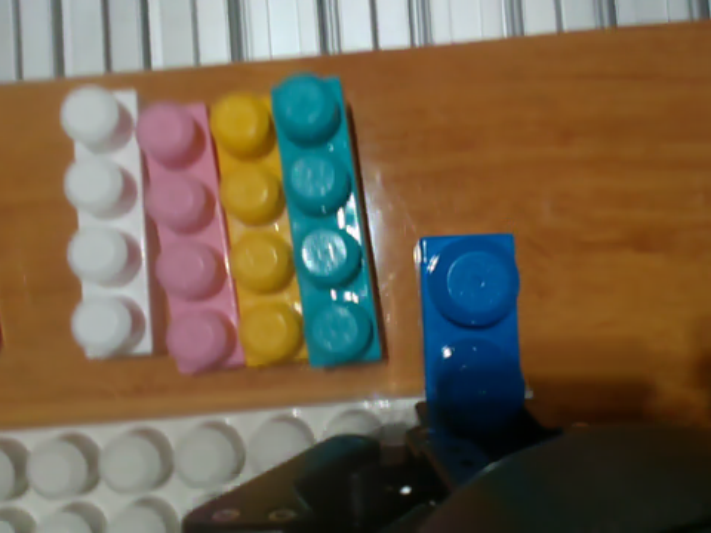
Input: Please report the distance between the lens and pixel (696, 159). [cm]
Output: The depth is 32 cm.
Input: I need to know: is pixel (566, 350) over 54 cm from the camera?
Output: No
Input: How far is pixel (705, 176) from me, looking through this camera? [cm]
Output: It's about 32 cm away.
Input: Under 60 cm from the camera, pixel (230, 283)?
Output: Yes
